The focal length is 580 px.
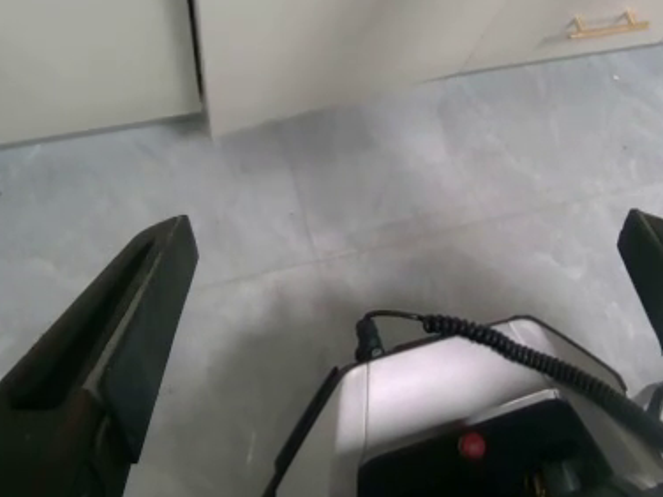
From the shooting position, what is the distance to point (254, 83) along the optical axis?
30.70 inches

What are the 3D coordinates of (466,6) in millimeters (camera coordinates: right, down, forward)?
(170, -308, 725)

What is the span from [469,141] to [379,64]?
0.261 metres

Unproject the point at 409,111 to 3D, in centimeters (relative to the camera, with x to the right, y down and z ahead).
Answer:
(13.3, -23.5, 99.1)

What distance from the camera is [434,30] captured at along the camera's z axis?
0.766 meters

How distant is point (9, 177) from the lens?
2.814 feet

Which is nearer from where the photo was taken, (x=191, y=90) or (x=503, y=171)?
(x=191, y=90)

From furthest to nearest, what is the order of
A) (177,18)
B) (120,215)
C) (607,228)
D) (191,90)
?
(607,228) > (120,215) > (191,90) > (177,18)

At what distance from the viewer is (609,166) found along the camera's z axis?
3.397 ft

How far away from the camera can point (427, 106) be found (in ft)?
3.274

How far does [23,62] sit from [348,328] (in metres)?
0.537

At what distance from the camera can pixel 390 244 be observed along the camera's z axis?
0.927 meters

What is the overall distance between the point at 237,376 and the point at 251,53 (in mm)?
441

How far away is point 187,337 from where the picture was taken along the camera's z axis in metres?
0.838

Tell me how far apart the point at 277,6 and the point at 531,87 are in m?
0.588

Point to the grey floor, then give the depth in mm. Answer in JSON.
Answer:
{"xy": [406, 235], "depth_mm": 935}

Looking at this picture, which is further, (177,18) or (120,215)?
(120,215)

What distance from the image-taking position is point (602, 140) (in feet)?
3.432
